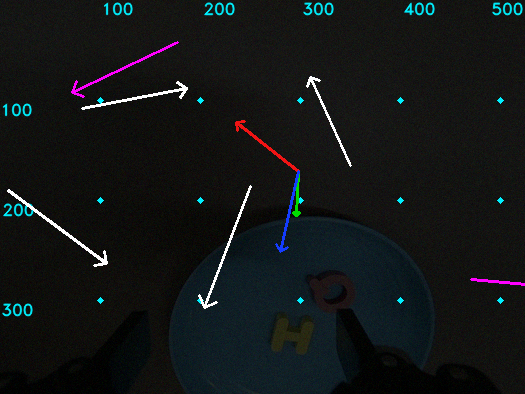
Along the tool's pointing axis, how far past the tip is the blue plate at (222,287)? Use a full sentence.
In the pointing direction, the distance still to close between the jaws and the blue plate at (222,287) is 7.4 centimetres.
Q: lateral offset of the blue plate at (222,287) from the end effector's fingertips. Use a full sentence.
The lateral move that lines the hand up with the blue plate at (222,287) is 2.0 centimetres left.
